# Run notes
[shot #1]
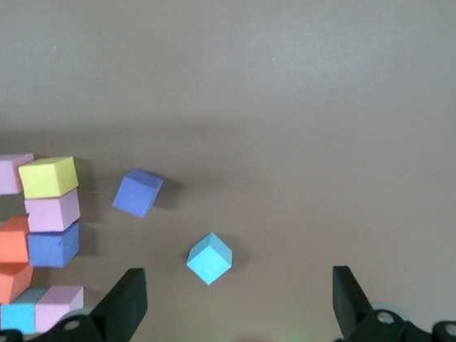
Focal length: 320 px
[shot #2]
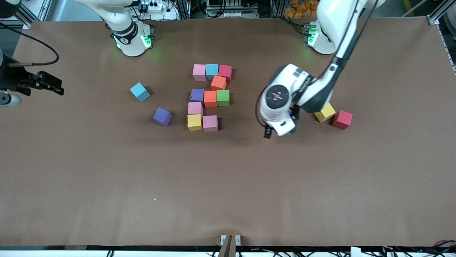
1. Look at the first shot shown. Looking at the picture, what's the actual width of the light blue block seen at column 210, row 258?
About 8.0 centimeters.
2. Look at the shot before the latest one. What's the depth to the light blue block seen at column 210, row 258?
Around 58.7 centimeters.
